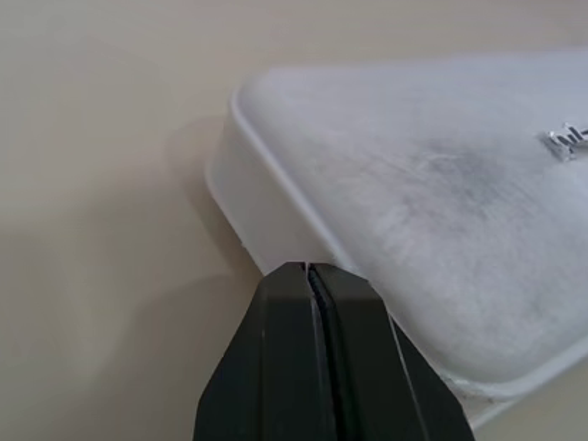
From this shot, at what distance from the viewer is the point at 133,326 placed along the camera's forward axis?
0.381 feet

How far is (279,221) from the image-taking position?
0.378 feet

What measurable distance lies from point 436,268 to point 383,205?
16 mm

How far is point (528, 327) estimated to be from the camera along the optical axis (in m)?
0.100

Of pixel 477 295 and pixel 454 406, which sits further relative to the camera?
pixel 477 295

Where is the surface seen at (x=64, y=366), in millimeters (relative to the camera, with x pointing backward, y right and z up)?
(-106, -44, -28)

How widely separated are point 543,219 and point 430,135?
31mm

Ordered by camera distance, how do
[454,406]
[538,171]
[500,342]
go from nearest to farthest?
1. [454,406]
2. [500,342]
3. [538,171]

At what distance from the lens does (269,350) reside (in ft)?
0.219

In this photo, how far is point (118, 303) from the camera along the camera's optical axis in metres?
0.119

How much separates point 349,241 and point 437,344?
0.024 metres

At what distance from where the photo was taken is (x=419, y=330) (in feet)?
0.312

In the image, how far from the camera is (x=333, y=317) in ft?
0.240

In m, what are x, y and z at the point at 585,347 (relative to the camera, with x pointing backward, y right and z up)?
(-0.108, 0.056, -0.024)

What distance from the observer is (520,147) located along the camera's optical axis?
142 mm

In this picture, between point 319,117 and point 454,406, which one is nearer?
point 454,406

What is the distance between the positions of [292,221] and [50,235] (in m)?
0.057

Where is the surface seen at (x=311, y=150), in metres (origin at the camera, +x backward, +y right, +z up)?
(-0.115, 0.003, 0.014)

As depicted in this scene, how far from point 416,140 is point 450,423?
0.258 feet

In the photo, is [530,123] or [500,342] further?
[530,123]

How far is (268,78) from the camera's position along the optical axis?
0.129 meters

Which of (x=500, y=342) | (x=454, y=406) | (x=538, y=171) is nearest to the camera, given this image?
(x=454, y=406)

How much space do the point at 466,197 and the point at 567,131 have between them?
5.6cm
